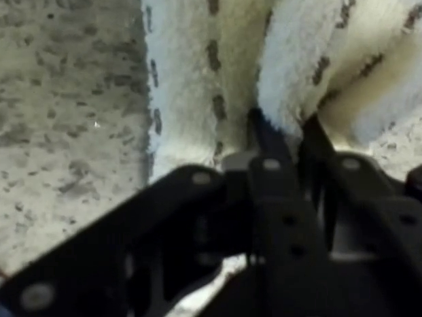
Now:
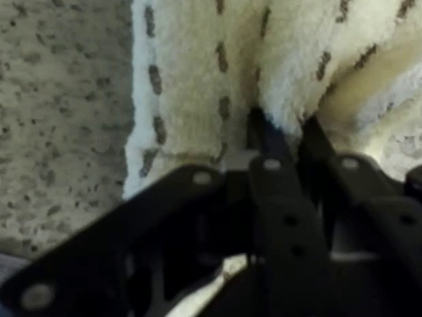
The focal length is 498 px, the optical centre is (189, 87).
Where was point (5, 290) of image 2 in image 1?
on the gripper
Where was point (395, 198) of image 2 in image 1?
on the gripper
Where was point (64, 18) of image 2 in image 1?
out of view
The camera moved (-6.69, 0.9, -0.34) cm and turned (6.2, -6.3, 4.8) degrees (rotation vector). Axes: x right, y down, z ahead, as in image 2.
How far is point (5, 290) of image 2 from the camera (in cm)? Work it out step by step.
In image 1: it moves with the camera, so can't triangulate
Estimated depth ≈ 8.4 cm
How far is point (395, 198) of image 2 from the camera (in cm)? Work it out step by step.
In image 1: it moves with the camera, so can't triangulate
Estimated depth ≈ 10.6 cm
